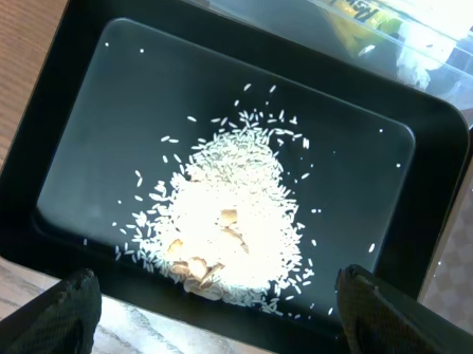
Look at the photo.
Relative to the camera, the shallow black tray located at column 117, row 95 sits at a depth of 24.6 cm.
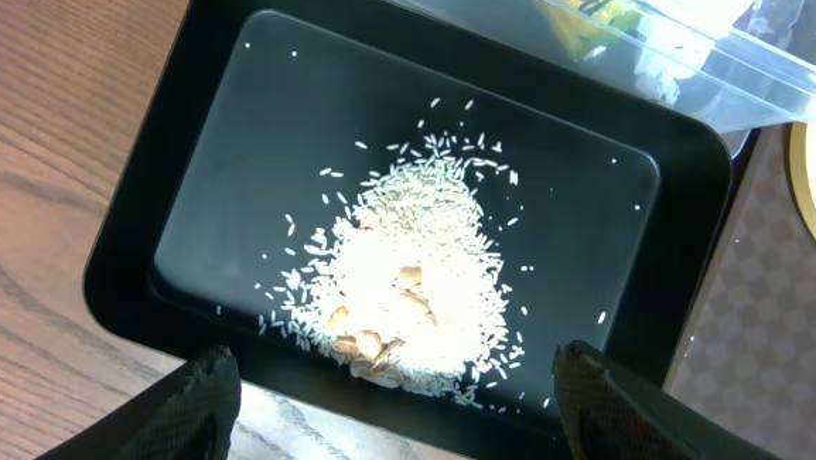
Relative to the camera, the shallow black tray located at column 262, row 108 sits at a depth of 24.6 cm.
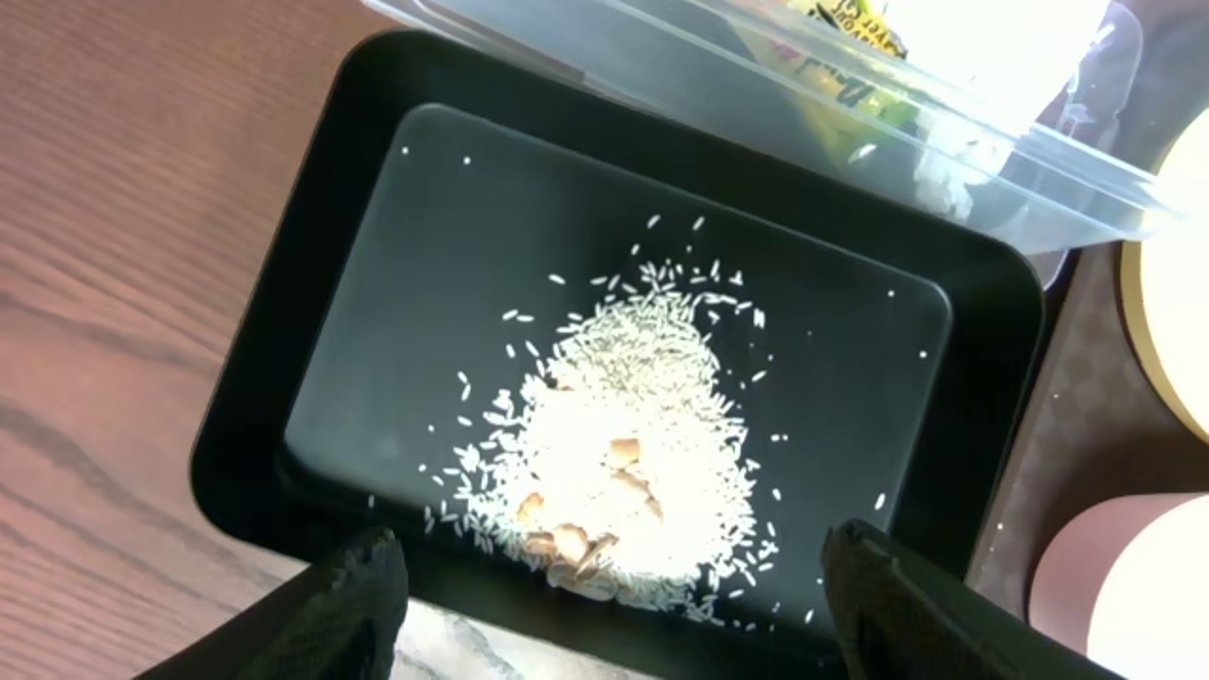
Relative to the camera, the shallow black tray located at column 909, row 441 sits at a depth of 25.7 cm.
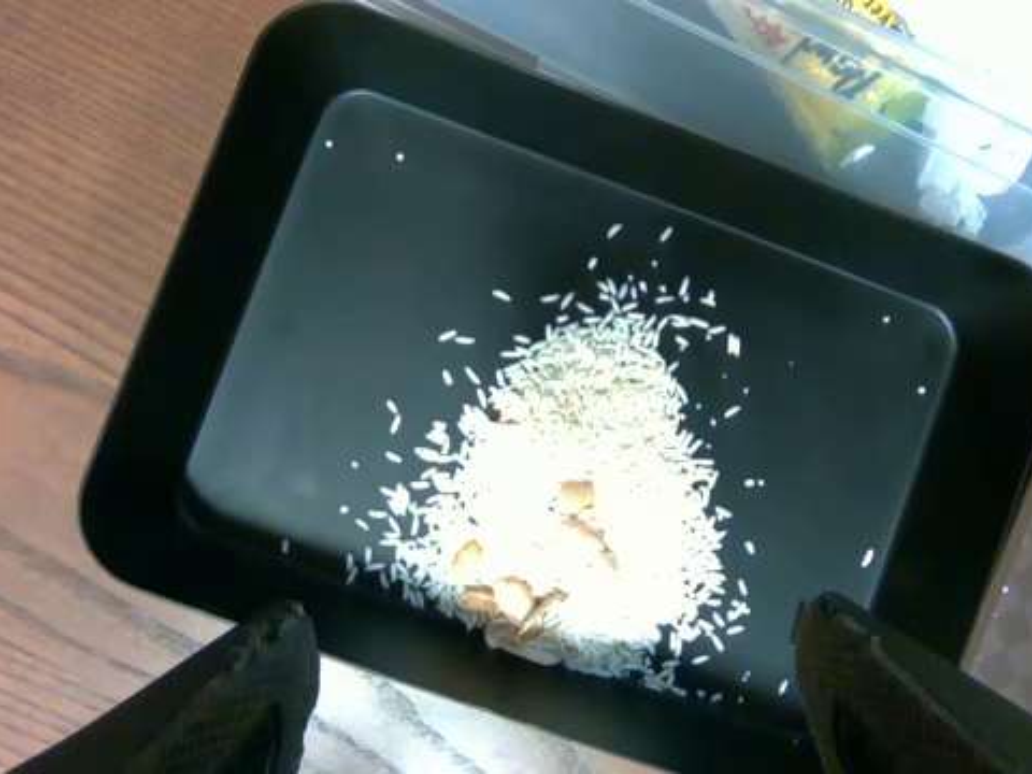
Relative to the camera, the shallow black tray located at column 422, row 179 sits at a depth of 24.7 cm.
